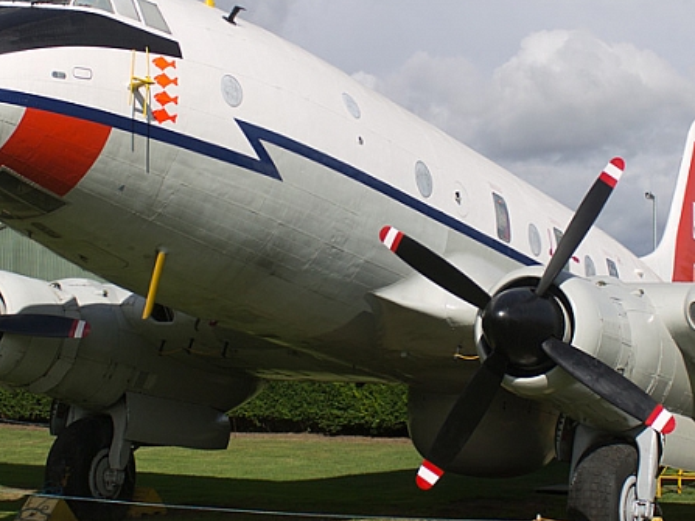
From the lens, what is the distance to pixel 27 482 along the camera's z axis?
18.6m

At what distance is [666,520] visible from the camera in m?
16.0

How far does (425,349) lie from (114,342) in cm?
398

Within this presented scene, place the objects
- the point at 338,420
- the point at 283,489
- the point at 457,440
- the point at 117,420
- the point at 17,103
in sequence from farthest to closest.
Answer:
1. the point at 338,420
2. the point at 283,489
3. the point at 117,420
4. the point at 457,440
5. the point at 17,103

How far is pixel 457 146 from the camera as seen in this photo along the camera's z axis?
13782 millimetres

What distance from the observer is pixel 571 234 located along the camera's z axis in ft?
36.2

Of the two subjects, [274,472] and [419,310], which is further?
[274,472]

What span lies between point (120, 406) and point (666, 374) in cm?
648

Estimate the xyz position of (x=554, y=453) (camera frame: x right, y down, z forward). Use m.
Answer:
(2.59, 2.42, 14.70)

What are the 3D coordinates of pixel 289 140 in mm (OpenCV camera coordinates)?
(-519, -1081, 10664)

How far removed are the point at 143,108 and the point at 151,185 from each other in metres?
0.65

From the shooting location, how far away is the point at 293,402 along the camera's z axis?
3088 centimetres

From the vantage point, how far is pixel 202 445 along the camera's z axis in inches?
601

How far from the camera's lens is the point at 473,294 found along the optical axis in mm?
10969

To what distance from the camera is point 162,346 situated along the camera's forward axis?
1431 cm

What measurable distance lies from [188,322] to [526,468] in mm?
4472

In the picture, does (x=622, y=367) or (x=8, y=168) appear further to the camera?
(x=622, y=367)

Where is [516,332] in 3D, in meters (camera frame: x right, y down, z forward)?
(1.53, 0.65, 10.59)

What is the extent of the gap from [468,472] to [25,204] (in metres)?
6.82

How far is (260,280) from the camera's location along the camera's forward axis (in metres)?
11.0

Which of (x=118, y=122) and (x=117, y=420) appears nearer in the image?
(x=118, y=122)

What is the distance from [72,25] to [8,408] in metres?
25.2

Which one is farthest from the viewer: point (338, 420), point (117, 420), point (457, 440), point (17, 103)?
point (338, 420)
